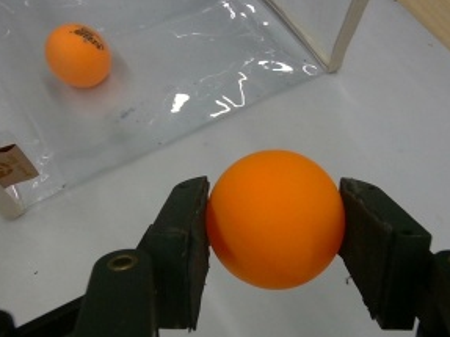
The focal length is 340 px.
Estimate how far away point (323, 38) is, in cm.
28.1
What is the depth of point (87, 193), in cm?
20.9
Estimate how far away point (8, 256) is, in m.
0.190
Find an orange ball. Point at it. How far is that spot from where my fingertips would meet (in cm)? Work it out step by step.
Where the fingertips would meet: at (272, 204), depth ~ 11.2 cm
Orange ball: at (275, 204), depth ~ 7.9 cm
Ahead = object depth - fingertip depth = 7.9 - 11.2 = -3.3 cm
Right of the fingertips ~ -0.2 cm
Down from the fingertips ~ -0.2 cm
Distance = sqrt(ahead**2 + right**2 + down**2) = sqrt((-3.3)**2 + (-0.2)**2 + (-0.2)**2) = 3.3 cm
